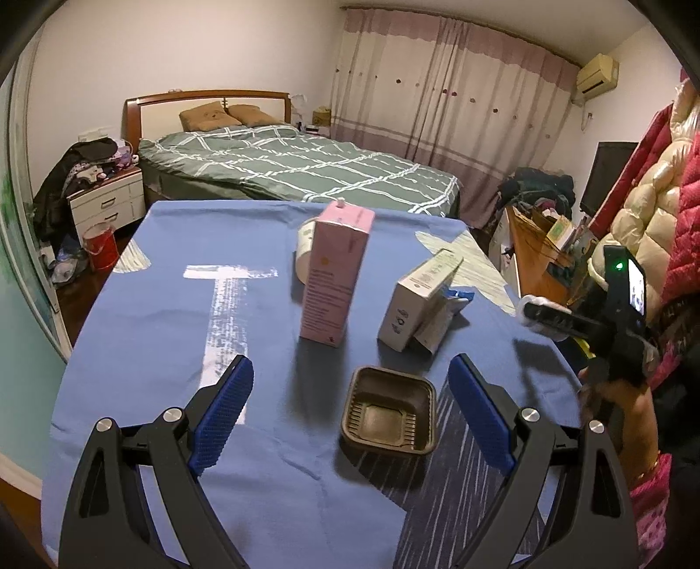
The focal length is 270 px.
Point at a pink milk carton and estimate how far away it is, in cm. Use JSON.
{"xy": [341, 233], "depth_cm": 18.3}
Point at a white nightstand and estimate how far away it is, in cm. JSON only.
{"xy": [125, 204], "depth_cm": 130.2}
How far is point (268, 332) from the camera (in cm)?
24.8
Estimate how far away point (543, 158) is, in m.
2.155
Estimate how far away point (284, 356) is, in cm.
23.1
